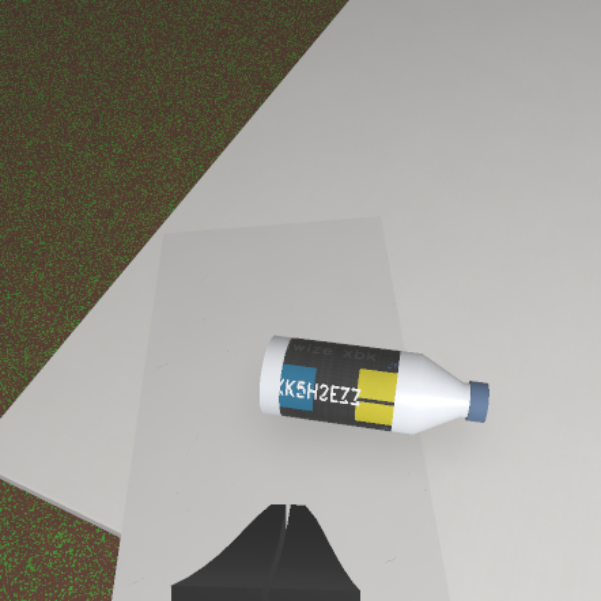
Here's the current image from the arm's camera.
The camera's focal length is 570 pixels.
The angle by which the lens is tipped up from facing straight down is 39 degrees.
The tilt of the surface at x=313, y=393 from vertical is 42 degrees.
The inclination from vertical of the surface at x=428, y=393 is 52 degrees.
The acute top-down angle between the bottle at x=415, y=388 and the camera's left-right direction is 12 degrees.
